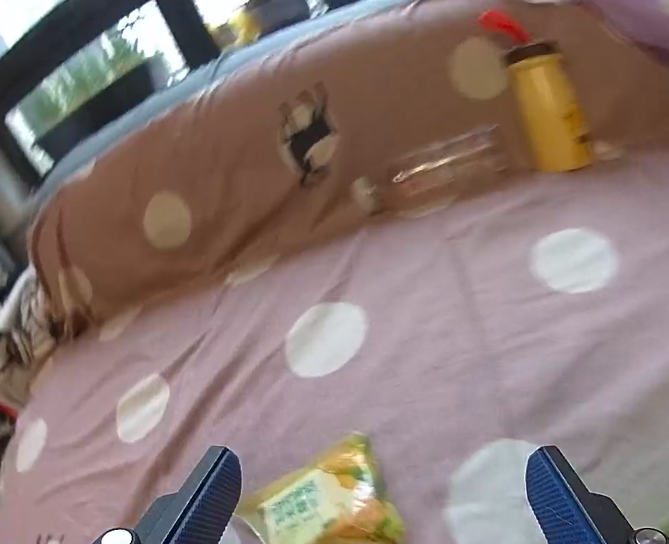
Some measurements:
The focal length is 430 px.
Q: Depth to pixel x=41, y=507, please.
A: Depth: 12.6 inches.
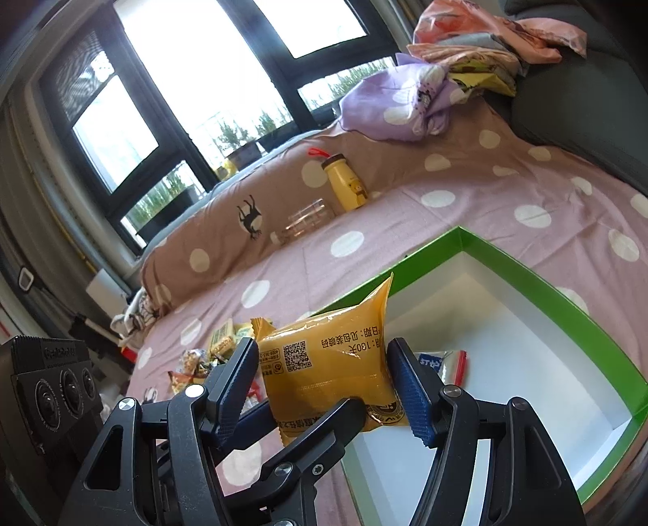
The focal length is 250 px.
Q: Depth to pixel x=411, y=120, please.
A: Depth: 17.0 inches.
